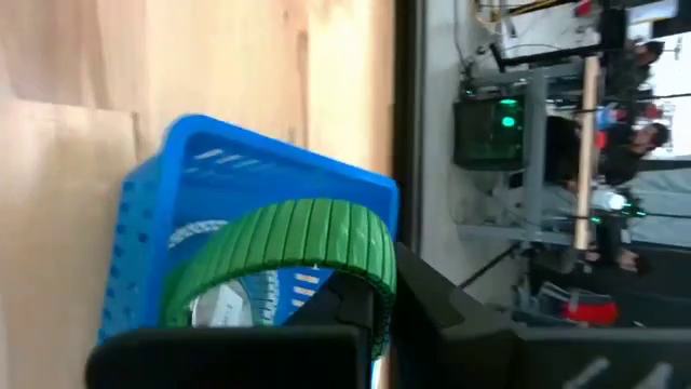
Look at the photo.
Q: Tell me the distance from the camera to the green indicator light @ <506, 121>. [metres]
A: 2.51 m
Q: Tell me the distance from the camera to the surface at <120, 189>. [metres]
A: 0.13 m
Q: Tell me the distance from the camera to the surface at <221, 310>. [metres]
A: 0.15 m
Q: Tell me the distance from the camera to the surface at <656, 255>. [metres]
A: 2.79 m
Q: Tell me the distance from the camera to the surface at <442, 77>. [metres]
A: 2.42 m
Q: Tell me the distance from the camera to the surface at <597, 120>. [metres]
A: 2.40 m
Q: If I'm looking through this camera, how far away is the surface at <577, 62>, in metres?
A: 2.63 m
